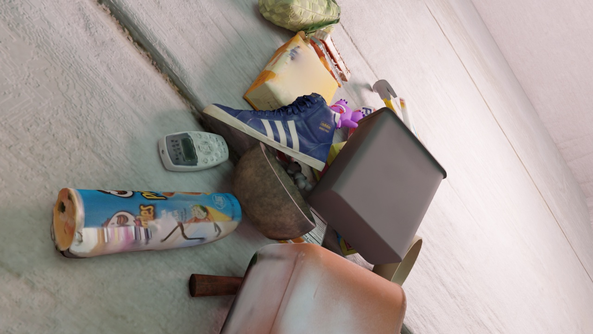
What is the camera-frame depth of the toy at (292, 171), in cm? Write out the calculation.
Edges: (279, 150), (308, 192)
Actual span parallel to the image plane ≈ 9.3 cm
Span in the image = √((308 − 279)² + (192 − 150)²) = 51 px
Focal length ≈ 430 px
Distance from the camera = focal length × actual span ÷ span in the image = 430 × 9.3 ÷ 51 = 78.4 cm
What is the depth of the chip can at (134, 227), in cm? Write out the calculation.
Edges: (51, 222), (240, 222)
Actual span parallel to the image plane ≈ 24.3 cm
Span in the image = 240 − 51 = 189 px
Distance from the camera = focal length × actual span ÷ span in the image = 430 × 24.3 ÷ 189 = 55.3 cm
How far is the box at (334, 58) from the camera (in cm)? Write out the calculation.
Edges: (316, 30), (350, 77)
Actual span parallel to the image plane ≈ 12.9 cm
Span in the image = √((350 − 316)² + (77 − 30)²) = 58 px
Distance from the camera = focal length × actual span ÷ span in the image = 430 × 12.9 ÷ 58 = 95.6 cm
